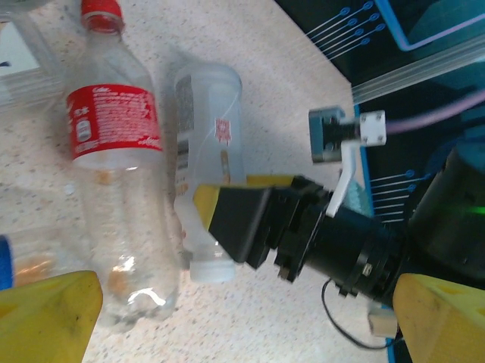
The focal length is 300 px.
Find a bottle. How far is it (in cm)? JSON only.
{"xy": [118, 159], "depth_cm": 19.4}
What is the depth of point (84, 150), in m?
0.193
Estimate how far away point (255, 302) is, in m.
0.344
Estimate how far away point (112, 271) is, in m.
0.208
